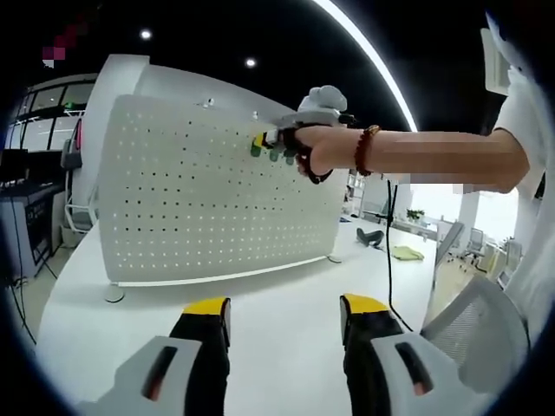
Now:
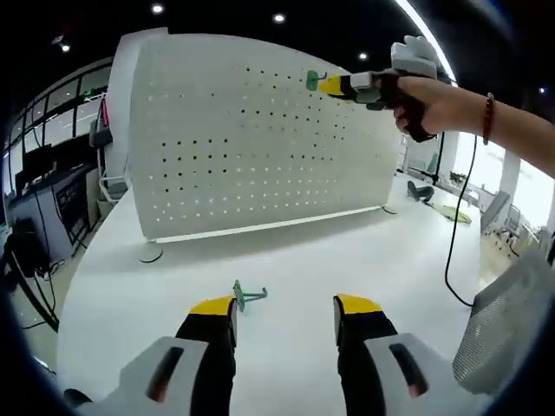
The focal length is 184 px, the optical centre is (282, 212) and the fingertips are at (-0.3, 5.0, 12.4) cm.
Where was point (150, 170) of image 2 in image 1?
[116, 211]
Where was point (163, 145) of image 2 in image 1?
[127, 188]
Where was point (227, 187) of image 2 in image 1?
[184, 236]
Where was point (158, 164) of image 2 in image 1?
[123, 206]
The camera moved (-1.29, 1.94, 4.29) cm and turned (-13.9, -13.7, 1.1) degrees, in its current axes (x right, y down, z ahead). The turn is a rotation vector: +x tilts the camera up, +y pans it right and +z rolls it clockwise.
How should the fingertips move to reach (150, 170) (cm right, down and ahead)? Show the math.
Match in image 1: (116, 211)
Lens distortion: too large to triangulate
Depth by eye ≈ 23.4 cm
Right of the camera ≈ -21.2 cm
Down from the camera ≈ -6.8 cm
Offset = (right, down, depth) − fingertips = (-21.2, -6.8, 23.4) − (-0.3, 5.0, 12.4) = (-20.9, -11.8, 11.0) cm
Between the fingers? no
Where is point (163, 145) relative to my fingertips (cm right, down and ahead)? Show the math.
Match in image 1: (127, 188)
Lens distortion: too large to triangulate
Depth by eye ≈ 23.0 cm
Right of the camera ≈ -18.6 cm
Down from the camera ≈ -10.5 cm
Offset = (right, down, depth) − fingertips = (-18.6, -10.5, 23.0) − (-0.3, 5.0, 12.4) = (-18.3, -15.5, 10.6) cm
Between the fingers? no
